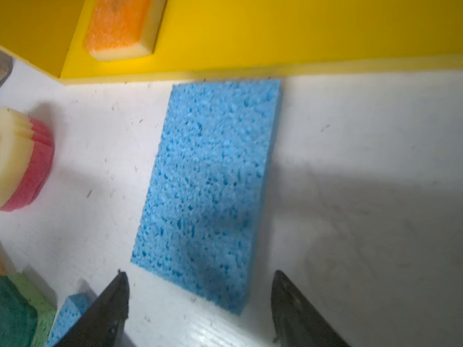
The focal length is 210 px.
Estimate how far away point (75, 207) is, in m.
0.197
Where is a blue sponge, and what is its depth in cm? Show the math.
Pixel: (210, 188)
Opposite edges: (187, 290), (223, 82)
Size in the image = sqrt((223 - 187)^2 + (290 - 82)^2) = 211 px
Physical size ≈ 12.1 cm
Distance from the camera = focal length * physical size / size in the image = 210 * 12.1 / 211 = 12.0 cm
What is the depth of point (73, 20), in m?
0.241
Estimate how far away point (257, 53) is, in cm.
13.6
